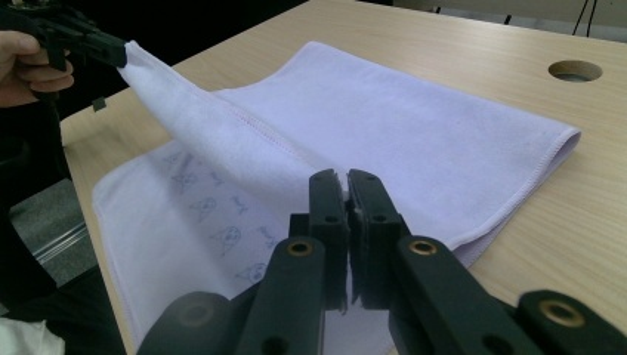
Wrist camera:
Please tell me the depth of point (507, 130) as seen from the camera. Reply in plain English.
Point (507, 130) sits about 31.7 centimeters away.
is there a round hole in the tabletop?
Yes, there's a round hole in the table toward the upper right.
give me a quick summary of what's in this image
A pale white-lavender cloth with small blue prints on one side lies partly folded on a light wood table, with a black gripper in front and a hand holding another black gripper that is lifting one corner.
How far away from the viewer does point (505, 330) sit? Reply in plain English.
Estimated at 4.6 centimeters.
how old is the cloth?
Can't tell from the photo.
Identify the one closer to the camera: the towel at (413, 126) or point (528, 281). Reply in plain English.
Looks like point (528, 281).
